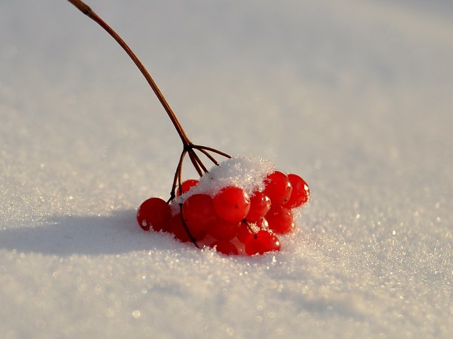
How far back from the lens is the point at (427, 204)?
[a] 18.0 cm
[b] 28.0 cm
b
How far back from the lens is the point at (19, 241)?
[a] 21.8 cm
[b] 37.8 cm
a
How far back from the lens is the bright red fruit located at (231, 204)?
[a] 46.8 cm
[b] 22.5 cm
b
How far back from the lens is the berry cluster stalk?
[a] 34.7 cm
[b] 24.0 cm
b
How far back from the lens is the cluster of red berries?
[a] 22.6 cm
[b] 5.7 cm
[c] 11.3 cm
a
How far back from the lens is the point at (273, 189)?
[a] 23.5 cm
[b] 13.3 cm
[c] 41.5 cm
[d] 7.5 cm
a
